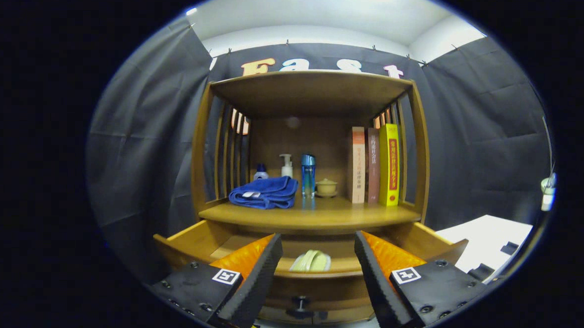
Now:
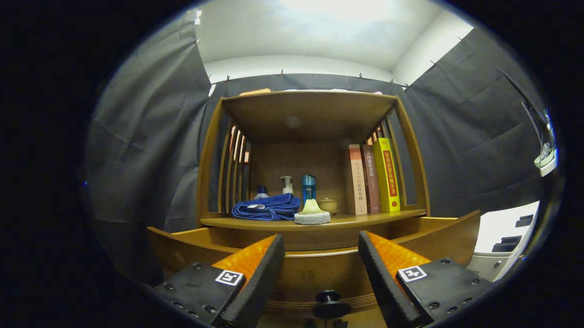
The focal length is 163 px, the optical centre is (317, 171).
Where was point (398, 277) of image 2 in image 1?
on the gripper
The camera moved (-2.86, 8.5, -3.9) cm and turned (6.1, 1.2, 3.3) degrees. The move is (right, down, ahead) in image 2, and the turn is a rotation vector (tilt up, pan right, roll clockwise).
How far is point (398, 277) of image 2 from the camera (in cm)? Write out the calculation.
Match in image 1: it moves with the camera, so can't triangulate
Depth by eye ≈ 6.1 cm
